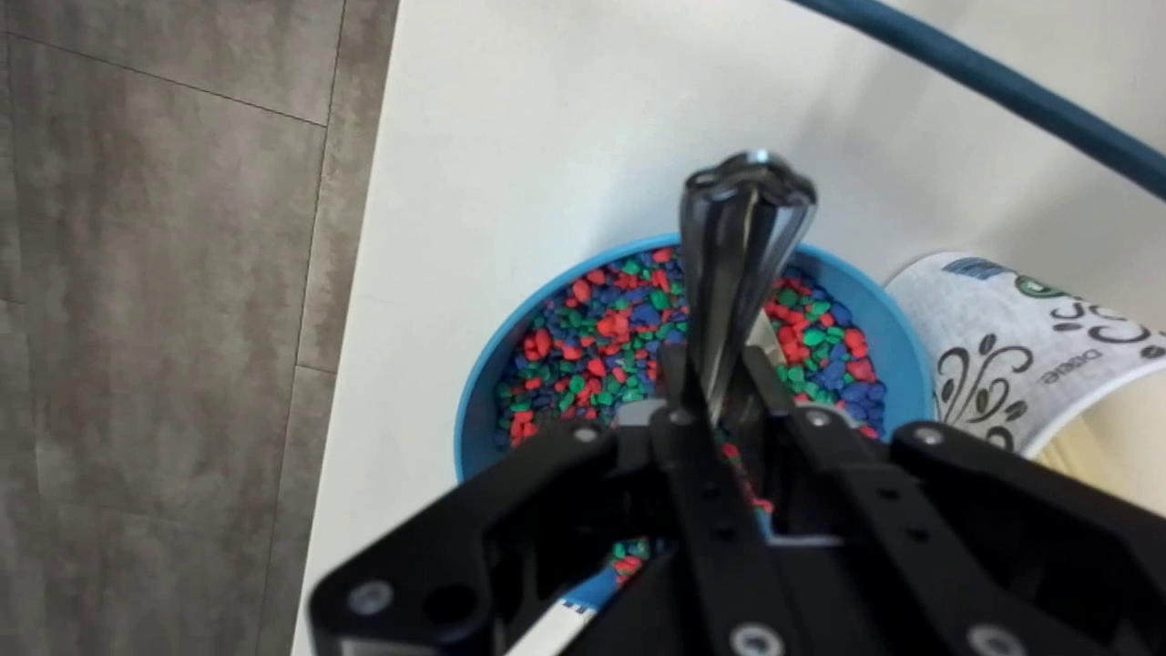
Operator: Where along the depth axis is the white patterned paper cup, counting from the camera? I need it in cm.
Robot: Roughly 21.1 centimeters from the viewpoint.
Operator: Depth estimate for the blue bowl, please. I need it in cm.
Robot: Looks like 24.0 centimeters.
